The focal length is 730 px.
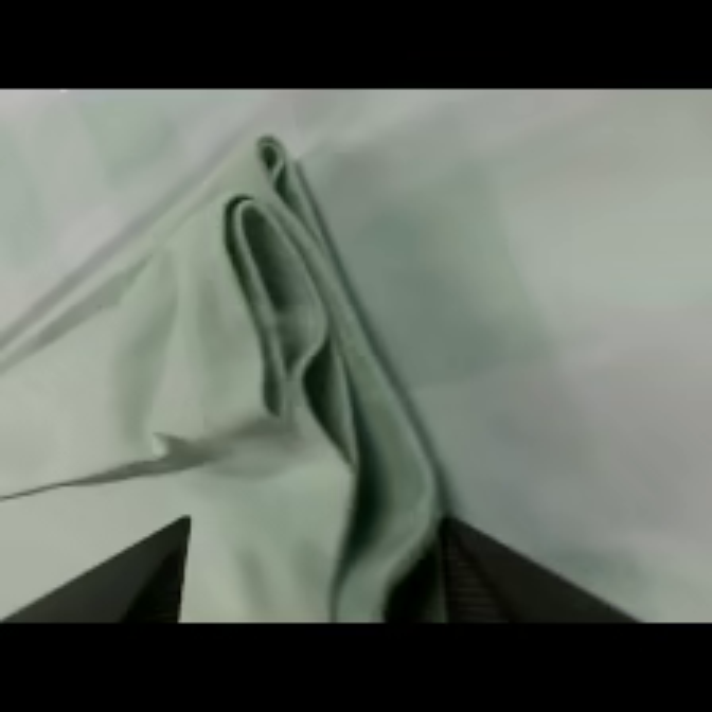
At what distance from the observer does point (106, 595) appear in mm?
142

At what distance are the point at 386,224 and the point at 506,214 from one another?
0.030 meters

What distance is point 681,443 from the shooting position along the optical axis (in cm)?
13.7

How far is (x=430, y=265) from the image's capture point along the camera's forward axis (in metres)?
0.161

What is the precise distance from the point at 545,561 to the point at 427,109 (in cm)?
10.2

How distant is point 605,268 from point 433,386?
0.048 metres

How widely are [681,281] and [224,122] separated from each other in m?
0.117

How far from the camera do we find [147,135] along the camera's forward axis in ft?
0.685

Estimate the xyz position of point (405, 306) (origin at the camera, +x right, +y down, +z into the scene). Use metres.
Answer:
(0.022, -0.021, 0.169)

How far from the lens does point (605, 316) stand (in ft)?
0.457

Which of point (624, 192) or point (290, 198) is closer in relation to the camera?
point (624, 192)

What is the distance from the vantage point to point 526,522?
165mm

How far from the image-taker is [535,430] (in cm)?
15.6

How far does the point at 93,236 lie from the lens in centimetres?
24.2

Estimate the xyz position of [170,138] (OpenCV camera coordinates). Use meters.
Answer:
(-0.039, -0.072, 0.203)

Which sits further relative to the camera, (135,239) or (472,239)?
(135,239)

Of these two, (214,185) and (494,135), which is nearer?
(494,135)

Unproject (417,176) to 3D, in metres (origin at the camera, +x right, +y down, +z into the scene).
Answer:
(0.023, -0.047, 0.157)

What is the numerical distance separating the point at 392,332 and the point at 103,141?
115 millimetres

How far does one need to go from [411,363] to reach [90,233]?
12.9cm

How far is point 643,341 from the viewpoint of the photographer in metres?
0.136
